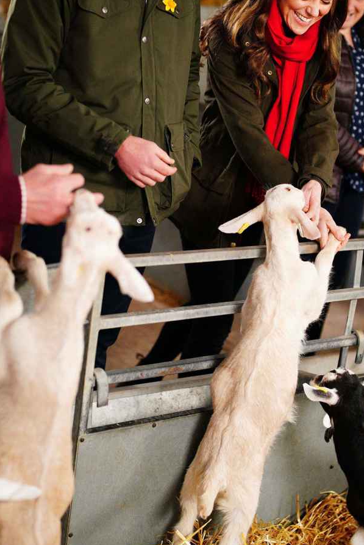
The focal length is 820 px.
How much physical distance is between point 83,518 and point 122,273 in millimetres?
851

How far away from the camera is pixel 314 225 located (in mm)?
2090

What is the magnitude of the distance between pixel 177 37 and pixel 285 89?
45cm

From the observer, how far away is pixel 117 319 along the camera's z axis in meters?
1.92

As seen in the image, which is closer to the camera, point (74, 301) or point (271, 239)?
point (74, 301)

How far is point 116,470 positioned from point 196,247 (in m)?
0.78

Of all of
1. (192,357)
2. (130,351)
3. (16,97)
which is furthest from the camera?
(130,351)

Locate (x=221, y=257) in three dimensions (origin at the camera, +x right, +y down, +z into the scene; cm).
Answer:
(10, -4, 205)

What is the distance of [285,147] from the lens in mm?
2555

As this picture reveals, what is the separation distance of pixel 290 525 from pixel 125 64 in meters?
1.48

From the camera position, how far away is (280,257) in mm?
2064

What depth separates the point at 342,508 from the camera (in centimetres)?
260

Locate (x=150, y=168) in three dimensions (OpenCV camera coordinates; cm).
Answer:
(-8, -26, 200)

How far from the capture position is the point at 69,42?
2024 millimetres

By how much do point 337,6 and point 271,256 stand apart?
868 millimetres

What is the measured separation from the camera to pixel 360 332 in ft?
8.18

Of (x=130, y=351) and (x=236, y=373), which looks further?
(x=130, y=351)

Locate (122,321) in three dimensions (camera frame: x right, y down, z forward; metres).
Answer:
(-0.14, 0.11, 1.93)

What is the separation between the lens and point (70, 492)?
1.63m

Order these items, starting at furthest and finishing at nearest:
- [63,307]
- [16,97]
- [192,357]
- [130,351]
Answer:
[130,351] → [192,357] → [16,97] → [63,307]

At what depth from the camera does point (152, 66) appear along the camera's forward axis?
2.09m

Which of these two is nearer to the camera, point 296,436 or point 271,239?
point 271,239

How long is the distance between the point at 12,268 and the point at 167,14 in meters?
0.86
